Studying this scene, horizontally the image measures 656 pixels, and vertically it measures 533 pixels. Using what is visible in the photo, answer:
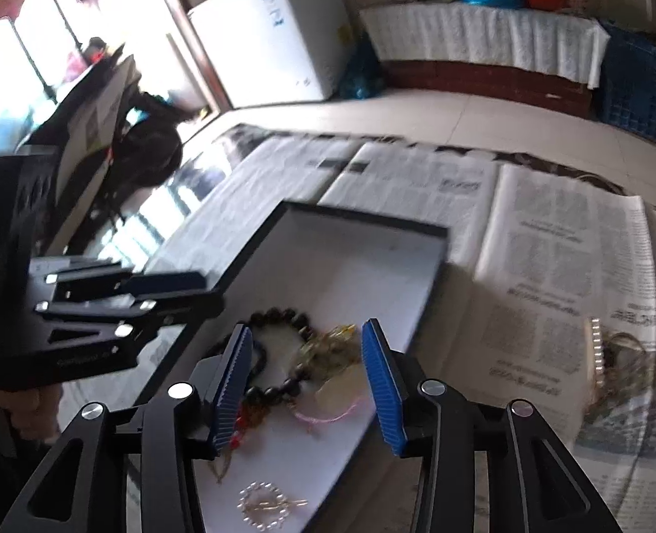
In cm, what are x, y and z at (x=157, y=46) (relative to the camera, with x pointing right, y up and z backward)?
(-129.4, 170.3, -167.2)

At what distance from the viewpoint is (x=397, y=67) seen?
138.0 cm

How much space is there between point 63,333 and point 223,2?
1920mm

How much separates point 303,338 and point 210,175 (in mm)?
365

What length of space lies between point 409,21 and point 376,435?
161.7 centimetres

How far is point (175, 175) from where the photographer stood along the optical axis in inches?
21.01

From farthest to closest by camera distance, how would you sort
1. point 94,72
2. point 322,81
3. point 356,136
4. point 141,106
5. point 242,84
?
point 242,84
point 322,81
point 141,106
point 94,72
point 356,136

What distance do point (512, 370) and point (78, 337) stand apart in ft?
0.842

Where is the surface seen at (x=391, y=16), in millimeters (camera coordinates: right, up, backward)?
(331, 1204, -1120)

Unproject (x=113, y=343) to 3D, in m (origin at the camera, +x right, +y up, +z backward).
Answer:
(-0.087, -0.033, -0.102)

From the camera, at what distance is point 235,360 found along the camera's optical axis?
9.7cm

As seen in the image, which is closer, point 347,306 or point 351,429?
point 351,429

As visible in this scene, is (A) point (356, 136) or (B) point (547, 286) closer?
(B) point (547, 286)

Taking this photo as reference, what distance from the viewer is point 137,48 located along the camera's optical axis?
1.686 m

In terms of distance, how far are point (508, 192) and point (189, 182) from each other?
487 millimetres

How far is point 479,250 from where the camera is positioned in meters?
0.251

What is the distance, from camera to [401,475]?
16.5 cm

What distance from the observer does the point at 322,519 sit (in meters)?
0.156

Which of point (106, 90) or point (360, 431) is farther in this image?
point (106, 90)

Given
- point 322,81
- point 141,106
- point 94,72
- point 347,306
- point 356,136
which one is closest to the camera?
point 347,306

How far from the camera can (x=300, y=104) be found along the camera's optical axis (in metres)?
1.680

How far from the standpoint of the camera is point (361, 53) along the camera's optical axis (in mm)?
1509

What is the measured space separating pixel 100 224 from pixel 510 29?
206.6cm
